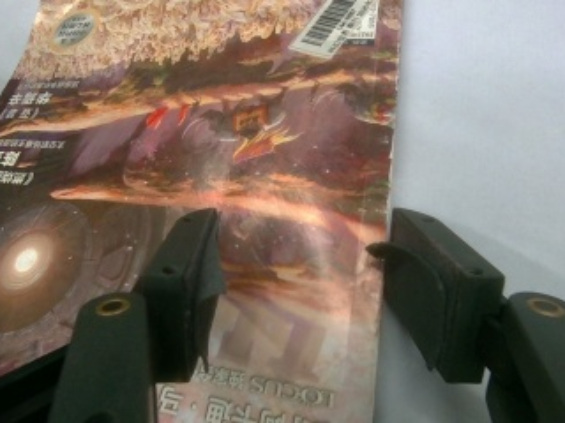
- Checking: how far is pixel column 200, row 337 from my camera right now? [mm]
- Roughly 75 mm
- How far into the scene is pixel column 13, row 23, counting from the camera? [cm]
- Roughly 23.0 cm
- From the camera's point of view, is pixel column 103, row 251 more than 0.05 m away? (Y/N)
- Y
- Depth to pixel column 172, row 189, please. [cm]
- Roughly 12.1 cm
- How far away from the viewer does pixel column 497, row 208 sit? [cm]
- Roughly 11.3 cm
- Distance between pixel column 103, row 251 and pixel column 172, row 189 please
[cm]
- Roughly 2.8 cm
